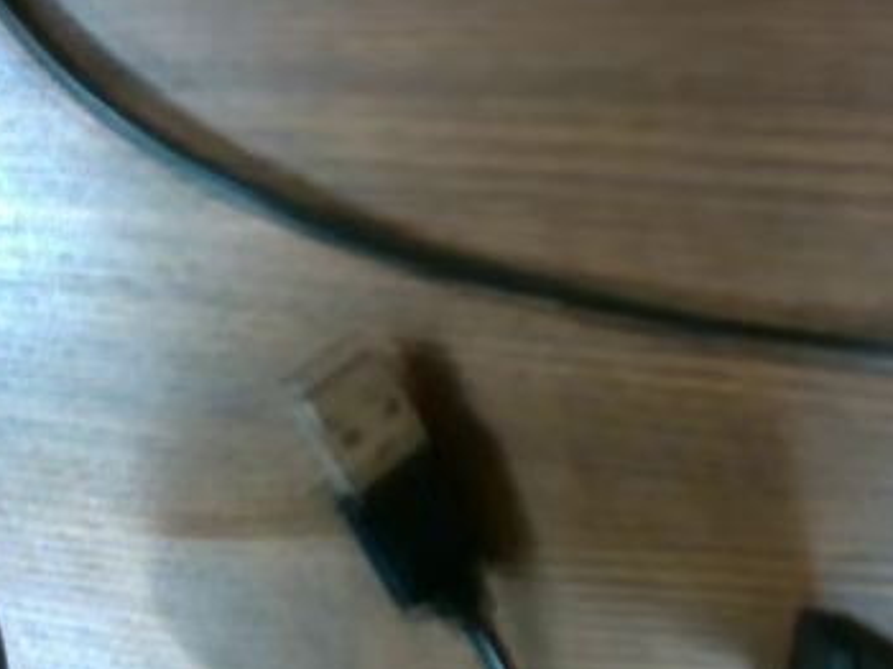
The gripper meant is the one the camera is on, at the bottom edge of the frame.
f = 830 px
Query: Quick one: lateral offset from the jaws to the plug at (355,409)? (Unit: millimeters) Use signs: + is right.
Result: -6
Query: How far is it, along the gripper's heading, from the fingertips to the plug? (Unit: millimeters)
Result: 15
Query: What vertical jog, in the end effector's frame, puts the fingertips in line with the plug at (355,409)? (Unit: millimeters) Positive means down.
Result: -23
